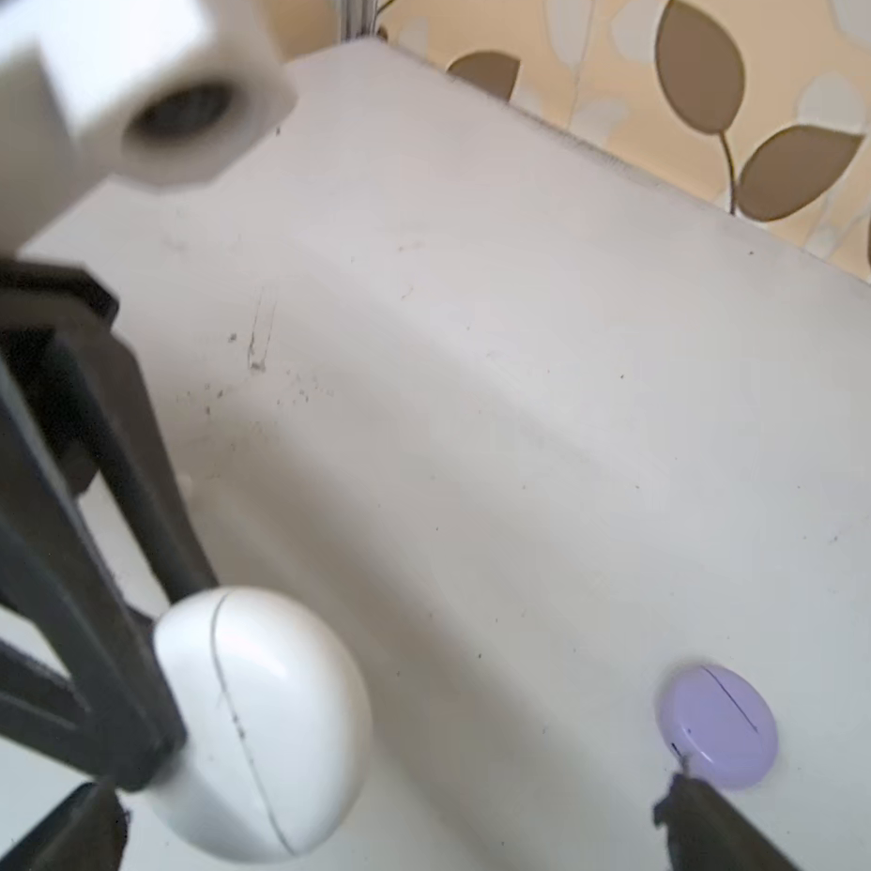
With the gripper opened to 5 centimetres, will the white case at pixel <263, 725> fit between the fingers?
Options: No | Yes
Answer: Yes
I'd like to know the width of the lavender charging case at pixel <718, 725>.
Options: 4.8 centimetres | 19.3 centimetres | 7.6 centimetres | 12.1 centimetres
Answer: 4.8 centimetres
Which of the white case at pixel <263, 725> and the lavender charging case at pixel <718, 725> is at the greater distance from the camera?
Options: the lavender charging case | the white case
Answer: the lavender charging case
